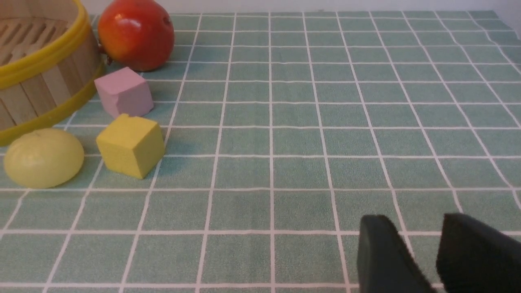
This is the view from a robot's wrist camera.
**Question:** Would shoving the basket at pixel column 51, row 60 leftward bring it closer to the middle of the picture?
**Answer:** no

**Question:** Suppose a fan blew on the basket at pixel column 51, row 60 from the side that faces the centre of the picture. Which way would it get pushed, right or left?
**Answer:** left

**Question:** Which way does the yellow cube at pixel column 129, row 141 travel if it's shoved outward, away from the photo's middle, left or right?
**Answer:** left

